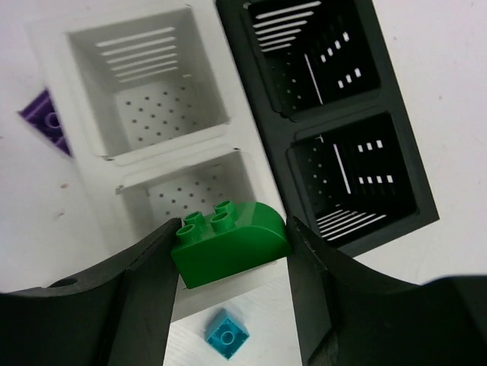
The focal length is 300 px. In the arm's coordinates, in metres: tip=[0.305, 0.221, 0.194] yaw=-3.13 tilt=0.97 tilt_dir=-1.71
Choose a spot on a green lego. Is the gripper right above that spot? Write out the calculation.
Green lego: pixel (236, 248)
Where the gripper would land: (234, 224)
Error right in the picture ≈ -0.004 m
Error up in the picture ≈ -0.008 m
Picture right, in the arm's axes = (cos(yaw), sin(yaw)) = (cos(-3.13), sin(-3.13)) = (-1.000, -0.012)
Picture up, in the arm's axes = (-sin(yaw), cos(yaw)) = (0.012, -1.000)
Move = error right × picture right + error up × picture up = -0.004 × (-1.000, -0.012) + (-0.008) × (0.012, -1.000) = (0.004, 0.008) m
Goal = tip + move = (0.305, 0.221) + (0.004, 0.008) = (0.309, 0.229) m
Distance to move = √(0.004² + 0.008²) = 0.009 m
Lined up (within 0.02 m)? 0.009 < 0.02, so yes
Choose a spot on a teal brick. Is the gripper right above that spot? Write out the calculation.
Teal brick: pixel (224, 335)
Where the gripper would land: (234, 224)
Error right in the picture ≈ 0.017 m (measured parallel to the ground, though from here the point appears left of the landing spot)
Error up in the picture ≈ -0.115 m
Picture right, in the arm's axes = (cos(yaw), sin(yaw)) = (cos(-3.13), sin(-3.13)) = (-1.000, -0.012)
Picture up, in the arm's axes = (-sin(yaw), cos(yaw)) = (0.012, -1.000)
Move = error right × picture right + error up × picture up = 0.017 × (-1.000, -0.012) + (-0.115) × (0.012, -1.000) = (-0.018, 0.115) m
Goal = tip + move = (0.305, 0.221) + (-0.018, 0.115) = (0.287, 0.336) m
Distance to move = √((-0.018)² + 0.115²) = 0.116 m
Lined up (within 0.02 m)? 0.116 ≥ 0.02, so no
